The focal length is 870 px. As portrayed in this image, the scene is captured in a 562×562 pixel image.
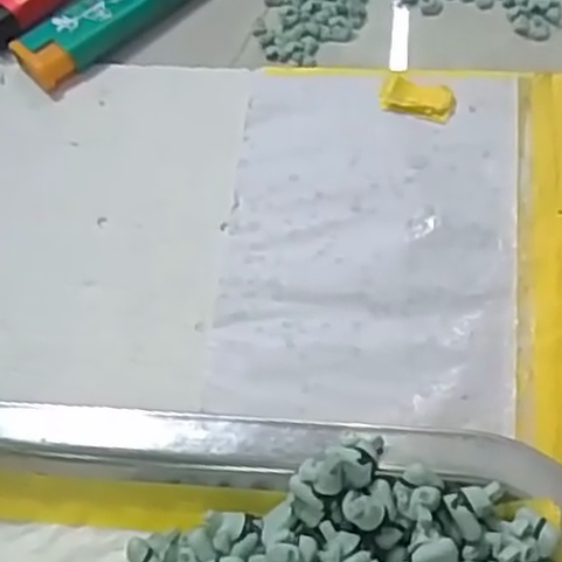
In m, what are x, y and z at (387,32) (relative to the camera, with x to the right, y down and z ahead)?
(0.038, -0.088, 0.313)

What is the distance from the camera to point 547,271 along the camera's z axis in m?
0.255

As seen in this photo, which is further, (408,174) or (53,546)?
(408,174)

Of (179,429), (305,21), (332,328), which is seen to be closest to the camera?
(179,429)

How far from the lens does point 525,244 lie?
0.851 feet

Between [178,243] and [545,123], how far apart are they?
0.124 m

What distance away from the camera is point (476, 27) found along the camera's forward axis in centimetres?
31.1

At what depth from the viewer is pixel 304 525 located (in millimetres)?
213

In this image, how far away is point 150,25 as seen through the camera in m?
0.319

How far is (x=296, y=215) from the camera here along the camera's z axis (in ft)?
0.894

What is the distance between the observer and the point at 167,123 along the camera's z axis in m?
0.299

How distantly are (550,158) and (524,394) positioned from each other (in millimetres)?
81

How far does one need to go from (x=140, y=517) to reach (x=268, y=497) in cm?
3.6

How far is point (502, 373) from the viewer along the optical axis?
241 mm

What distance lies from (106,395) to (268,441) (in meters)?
0.055

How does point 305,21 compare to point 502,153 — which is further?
point 305,21

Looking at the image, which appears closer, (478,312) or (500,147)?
(478,312)

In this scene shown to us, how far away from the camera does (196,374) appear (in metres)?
0.251

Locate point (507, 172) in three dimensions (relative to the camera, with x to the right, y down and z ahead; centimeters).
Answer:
(7.2, -3.4, 27.2)

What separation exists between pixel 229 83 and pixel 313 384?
0.118 metres

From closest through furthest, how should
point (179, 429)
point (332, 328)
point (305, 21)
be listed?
point (179, 429)
point (332, 328)
point (305, 21)

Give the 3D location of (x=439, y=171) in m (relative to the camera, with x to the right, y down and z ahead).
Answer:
(0.051, -0.035, 0.275)

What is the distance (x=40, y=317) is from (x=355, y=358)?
0.097 metres
